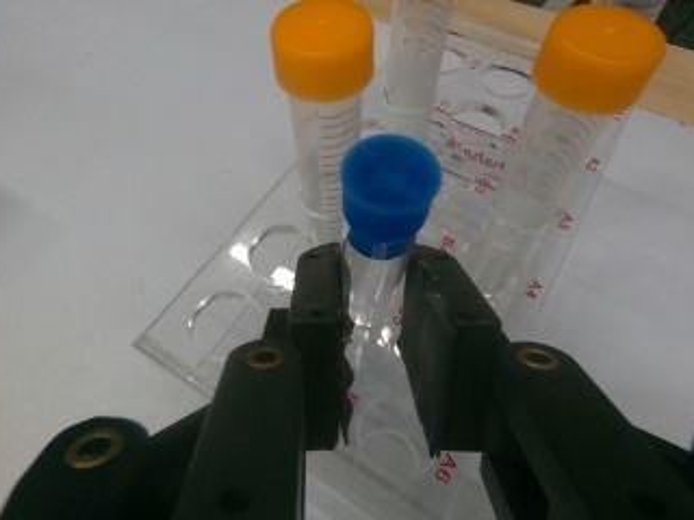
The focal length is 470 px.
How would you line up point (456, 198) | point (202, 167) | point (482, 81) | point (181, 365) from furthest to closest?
point (202, 167) → point (482, 81) → point (456, 198) → point (181, 365)

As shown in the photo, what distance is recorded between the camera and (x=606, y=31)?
0.294ft

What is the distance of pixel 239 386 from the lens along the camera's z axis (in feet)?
0.211

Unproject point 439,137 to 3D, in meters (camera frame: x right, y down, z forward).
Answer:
(0.028, -0.038, 0.148)

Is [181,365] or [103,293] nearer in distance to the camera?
[181,365]

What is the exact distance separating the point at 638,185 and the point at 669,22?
1.432 metres

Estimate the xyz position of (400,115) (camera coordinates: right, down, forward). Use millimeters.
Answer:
(17, -46, 152)

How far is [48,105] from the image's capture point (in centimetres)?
26.2

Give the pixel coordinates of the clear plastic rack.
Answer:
(226, 315)

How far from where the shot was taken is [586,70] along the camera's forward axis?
3.47 inches

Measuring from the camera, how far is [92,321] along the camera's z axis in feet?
0.627

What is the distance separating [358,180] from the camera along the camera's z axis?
0.074 m

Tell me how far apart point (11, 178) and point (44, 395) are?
4.86 inches

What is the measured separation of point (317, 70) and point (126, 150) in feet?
0.618

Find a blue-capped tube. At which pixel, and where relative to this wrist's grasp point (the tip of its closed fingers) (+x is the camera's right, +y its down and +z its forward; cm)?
(389, 200), offset (0.3, -1.6, -3.8)

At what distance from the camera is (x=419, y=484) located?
82 millimetres

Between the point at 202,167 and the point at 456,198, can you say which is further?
the point at 202,167

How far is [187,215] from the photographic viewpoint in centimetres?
22.0

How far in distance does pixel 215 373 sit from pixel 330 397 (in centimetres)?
4.0
